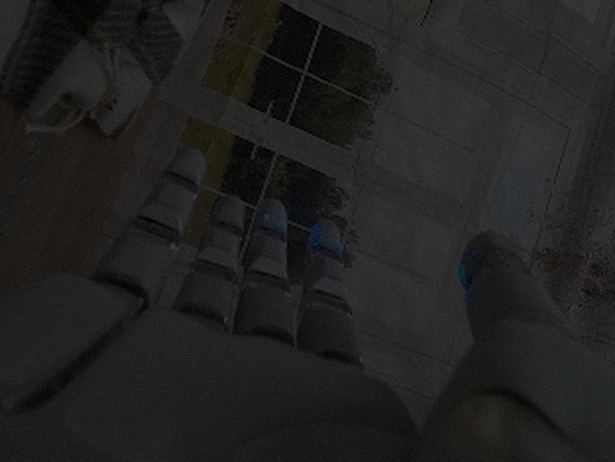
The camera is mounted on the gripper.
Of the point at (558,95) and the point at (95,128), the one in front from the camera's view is the point at (95,128).
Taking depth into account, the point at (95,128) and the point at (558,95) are 67.9 centimeters apart.
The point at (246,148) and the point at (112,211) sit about 19.0 centimeters from each other.
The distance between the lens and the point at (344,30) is 63.8 centimeters.
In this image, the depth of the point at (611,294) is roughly 71.4 centimeters.
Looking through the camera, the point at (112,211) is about 56.8 centimeters away.
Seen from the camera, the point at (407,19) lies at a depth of 65.5 centimeters.
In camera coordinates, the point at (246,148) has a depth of 60.5 centimeters.
